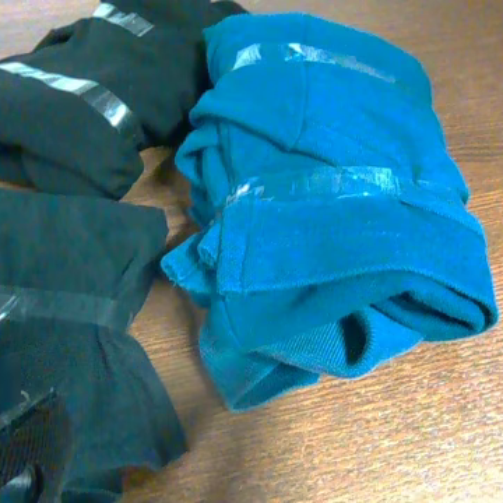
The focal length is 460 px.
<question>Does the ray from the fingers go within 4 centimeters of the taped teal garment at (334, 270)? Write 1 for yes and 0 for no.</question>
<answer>1</answer>
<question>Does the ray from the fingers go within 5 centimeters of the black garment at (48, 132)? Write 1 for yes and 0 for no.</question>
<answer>0</answer>
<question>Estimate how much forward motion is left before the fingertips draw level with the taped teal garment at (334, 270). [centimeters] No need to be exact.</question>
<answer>7</answer>
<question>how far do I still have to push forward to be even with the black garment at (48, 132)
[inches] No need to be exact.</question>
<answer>6</answer>
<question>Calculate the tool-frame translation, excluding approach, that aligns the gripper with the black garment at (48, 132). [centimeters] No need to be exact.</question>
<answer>12 to the left, 3 up</answer>
